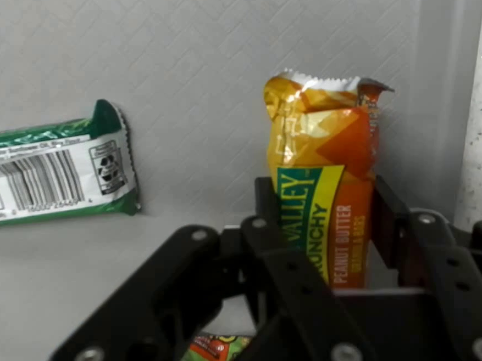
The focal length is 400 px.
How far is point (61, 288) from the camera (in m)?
0.219
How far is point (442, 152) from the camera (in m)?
0.180
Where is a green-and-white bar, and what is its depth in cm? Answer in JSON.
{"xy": [23, 177], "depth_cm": 17.7}
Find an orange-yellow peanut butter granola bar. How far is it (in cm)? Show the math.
Location: (317, 136)
Edges: (270, 171), (373, 186)
Size in the image = √((373 - 270)² + (186 - 171)²) = 104 px
Physical size ≈ 3.8 cm
Distance from the camera = focal length × physical size / size in the image = 400 × 3.8 / 104 = 14.6 cm
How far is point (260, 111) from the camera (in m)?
0.191
